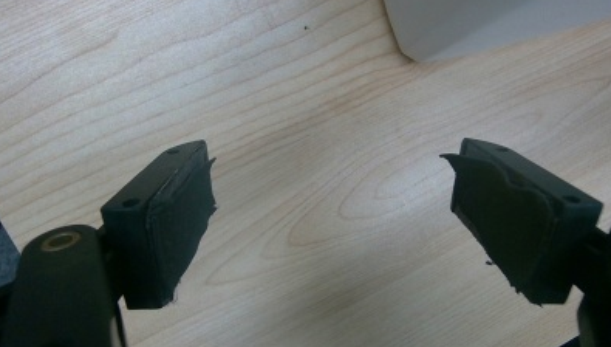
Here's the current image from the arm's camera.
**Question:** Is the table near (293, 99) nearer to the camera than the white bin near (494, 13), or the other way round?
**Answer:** white bin

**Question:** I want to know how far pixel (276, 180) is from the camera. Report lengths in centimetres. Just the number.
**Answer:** 17.5

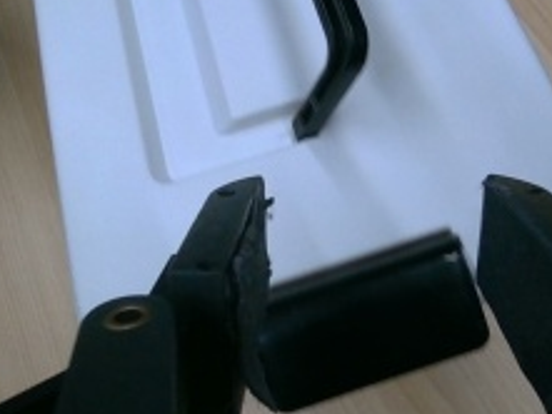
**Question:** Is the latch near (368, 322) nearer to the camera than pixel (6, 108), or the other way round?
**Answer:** latch near (368, 322)

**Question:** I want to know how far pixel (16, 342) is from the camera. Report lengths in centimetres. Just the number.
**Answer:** 33.4

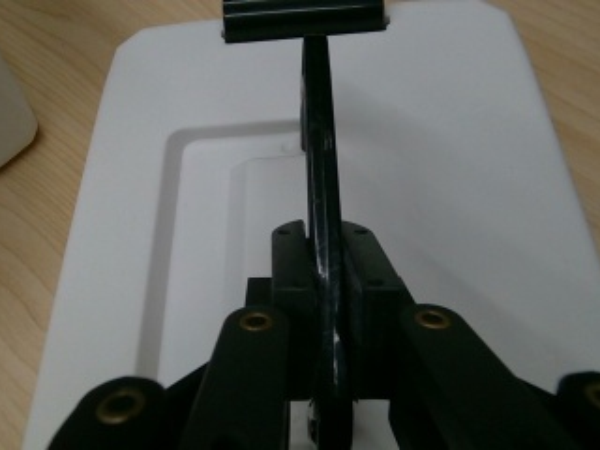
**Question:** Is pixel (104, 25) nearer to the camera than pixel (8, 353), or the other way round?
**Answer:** pixel (8, 353)

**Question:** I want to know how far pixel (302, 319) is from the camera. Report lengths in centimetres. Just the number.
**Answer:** 7.5

